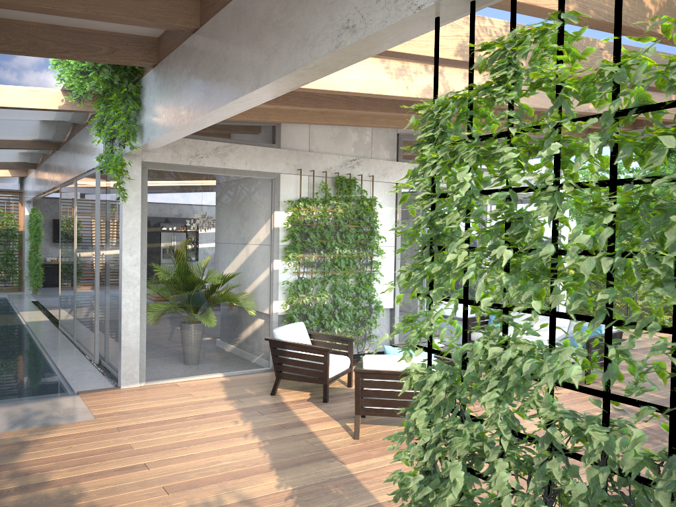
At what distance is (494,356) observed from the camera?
206 centimetres

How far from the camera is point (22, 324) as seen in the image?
1200 cm

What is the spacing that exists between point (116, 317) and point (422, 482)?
234 inches

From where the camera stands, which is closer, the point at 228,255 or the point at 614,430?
the point at 614,430

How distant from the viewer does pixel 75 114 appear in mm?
8458

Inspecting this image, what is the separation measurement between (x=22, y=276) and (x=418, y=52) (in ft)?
56.2

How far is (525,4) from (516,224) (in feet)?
6.62

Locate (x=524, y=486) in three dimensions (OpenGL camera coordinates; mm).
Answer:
(1363, -1706, -4280)

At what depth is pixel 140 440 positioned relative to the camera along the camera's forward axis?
509 cm

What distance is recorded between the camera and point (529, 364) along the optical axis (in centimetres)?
194

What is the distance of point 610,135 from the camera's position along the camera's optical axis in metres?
1.74

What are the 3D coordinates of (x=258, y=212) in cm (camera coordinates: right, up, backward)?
(-105, 54, -773)

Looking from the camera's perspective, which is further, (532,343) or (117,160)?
(117,160)

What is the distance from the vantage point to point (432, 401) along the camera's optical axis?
7.77ft

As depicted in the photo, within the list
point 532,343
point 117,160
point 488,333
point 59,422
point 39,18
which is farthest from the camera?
point 117,160

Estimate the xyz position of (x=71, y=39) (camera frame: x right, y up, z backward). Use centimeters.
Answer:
(-236, 189, -518)

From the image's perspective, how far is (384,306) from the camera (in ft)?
29.1

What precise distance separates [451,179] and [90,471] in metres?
3.73

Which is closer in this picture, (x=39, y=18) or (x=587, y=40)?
(x=39, y=18)

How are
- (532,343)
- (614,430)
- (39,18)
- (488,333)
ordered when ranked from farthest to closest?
(39,18)
(488,333)
(532,343)
(614,430)

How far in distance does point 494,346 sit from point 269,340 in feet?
15.5

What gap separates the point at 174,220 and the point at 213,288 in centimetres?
99

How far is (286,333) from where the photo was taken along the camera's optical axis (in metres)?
6.72
